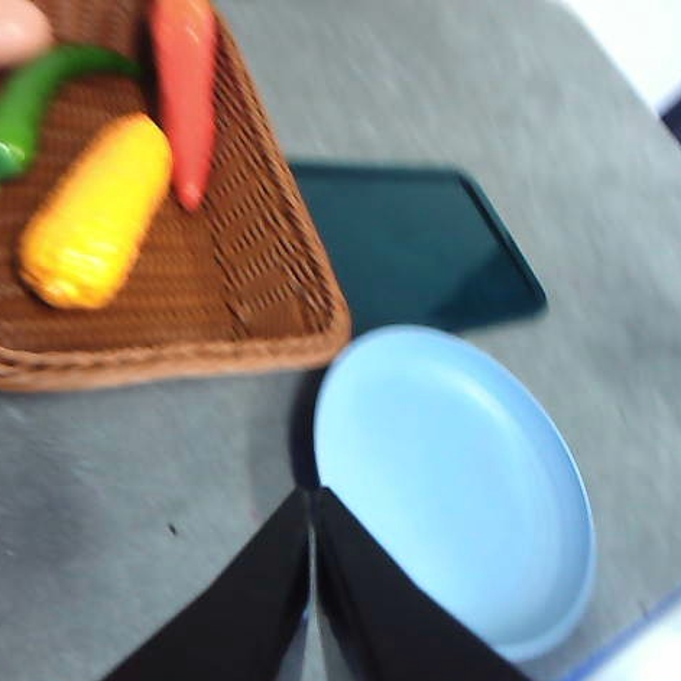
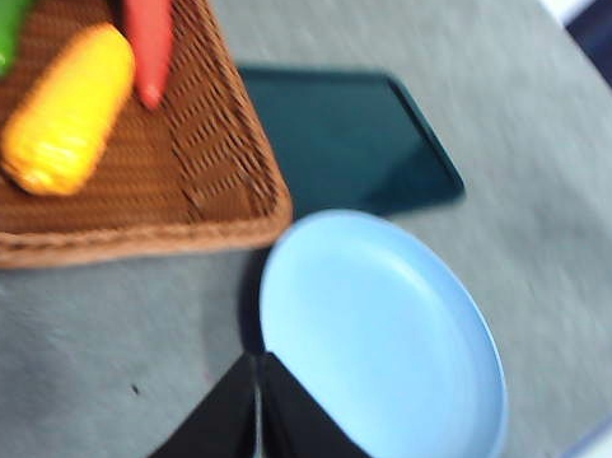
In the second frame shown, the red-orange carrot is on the left.
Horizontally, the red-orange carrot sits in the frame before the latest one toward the left.
